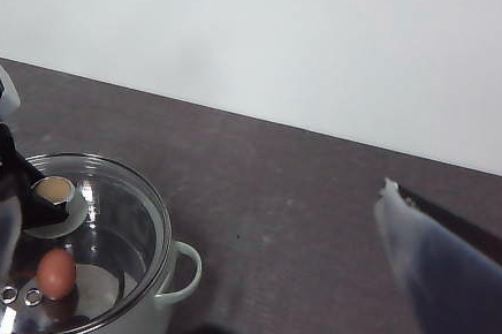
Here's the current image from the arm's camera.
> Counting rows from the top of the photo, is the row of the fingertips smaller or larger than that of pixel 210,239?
The row number is smaller for the fingertips.
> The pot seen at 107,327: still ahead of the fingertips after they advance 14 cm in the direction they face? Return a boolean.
True
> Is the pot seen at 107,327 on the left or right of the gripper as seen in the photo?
My answer: left.
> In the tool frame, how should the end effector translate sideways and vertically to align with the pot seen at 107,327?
The gripper should go 8.2 cm left and 29.1 cm down.
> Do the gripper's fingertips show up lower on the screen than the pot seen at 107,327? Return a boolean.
False.
